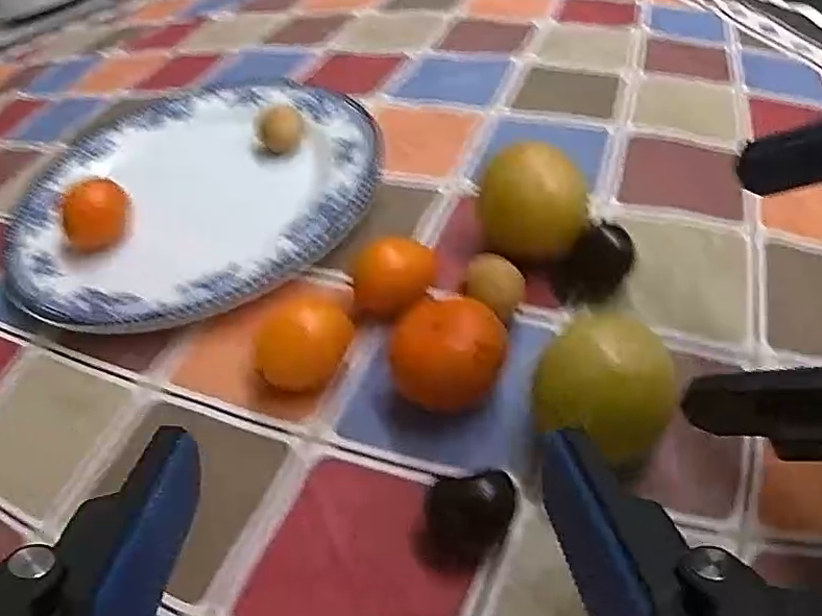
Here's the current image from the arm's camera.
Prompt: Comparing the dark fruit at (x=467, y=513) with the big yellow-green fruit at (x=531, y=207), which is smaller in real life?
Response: dark fruit

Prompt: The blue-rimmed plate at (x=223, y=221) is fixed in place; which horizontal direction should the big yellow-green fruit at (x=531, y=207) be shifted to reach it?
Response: left

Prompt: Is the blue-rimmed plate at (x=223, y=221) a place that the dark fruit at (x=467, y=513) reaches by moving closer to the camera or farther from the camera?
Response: farther

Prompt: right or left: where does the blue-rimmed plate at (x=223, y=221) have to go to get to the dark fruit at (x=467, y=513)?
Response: right

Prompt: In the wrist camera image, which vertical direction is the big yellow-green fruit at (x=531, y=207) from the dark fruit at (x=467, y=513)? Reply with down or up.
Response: up

